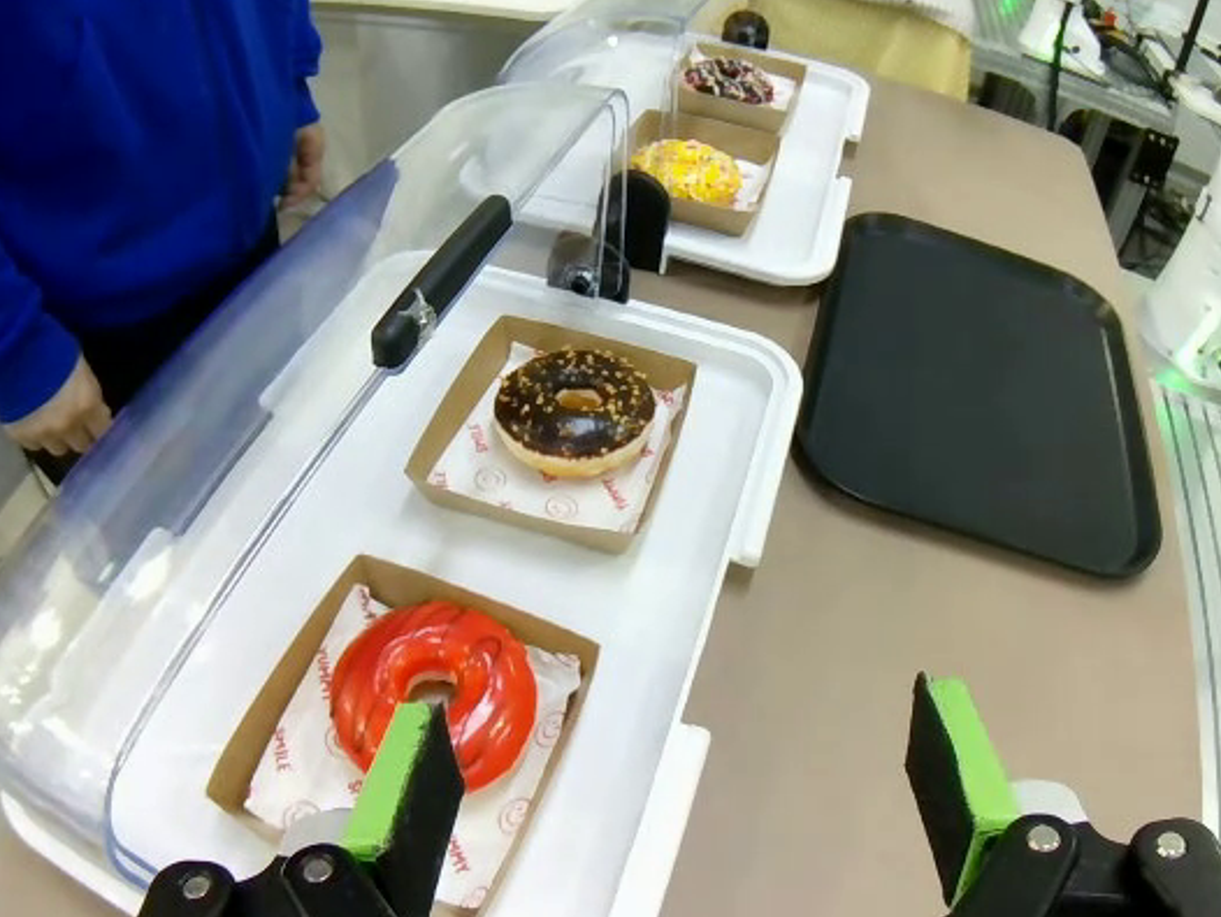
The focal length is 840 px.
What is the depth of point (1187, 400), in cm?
81.6
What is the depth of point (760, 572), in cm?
45.7
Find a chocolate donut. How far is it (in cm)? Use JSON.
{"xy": [574, 414], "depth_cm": 48.4}
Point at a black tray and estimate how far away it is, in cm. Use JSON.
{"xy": [971, 402], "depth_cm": 56.4}
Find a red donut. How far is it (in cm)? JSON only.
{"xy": [444, 641], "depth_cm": 36.4}
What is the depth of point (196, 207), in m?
0.590
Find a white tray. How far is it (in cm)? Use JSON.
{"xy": [641, 604], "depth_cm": 43.2}
